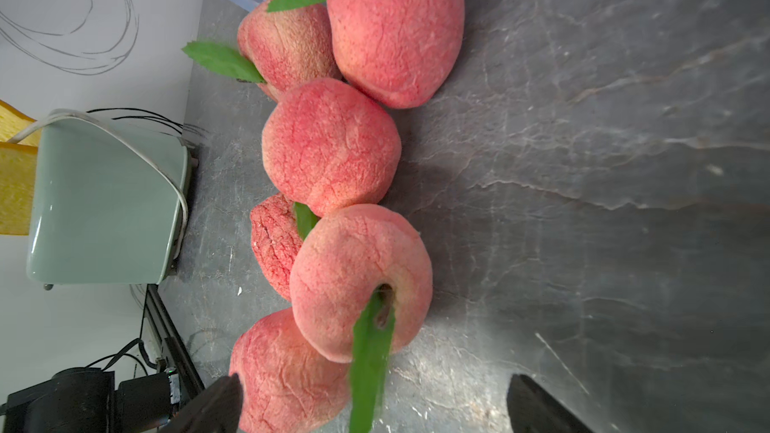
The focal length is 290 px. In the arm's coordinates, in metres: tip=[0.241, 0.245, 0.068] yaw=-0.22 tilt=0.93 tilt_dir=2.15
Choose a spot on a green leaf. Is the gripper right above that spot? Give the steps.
Green leaf: pixel (368, 370)
Going straight down, the gripper lands at: (462, 351)
Error right in the image ~ -0.008 m
Error up in the image ~ 0.003 m
Image right, in the arm's axes = (cos(yaw), sin(yaw)) = (cos(-0.22), sin(-0.22)) = (0.976, -0.218)
Image up, in the arm's axes = (-sin(yaw), cos(yaw)) = (0.218, 0.976)
Move = error right * image right + error up * image up = -0.008 * (0.976, -0.218) + 0.003 * (0.218, 0.976) = (-0.007, 0.005) m
New position = tip + move = (0.241, 0.245) + (-0.007, 0.005) = (0.234, 0.250) m
Distance to move = sqrt((-0.007)**2 + 0.005**2) = 0.009 m
Lined up (within 0.02 m)? 0.009 < 0.02, so yes
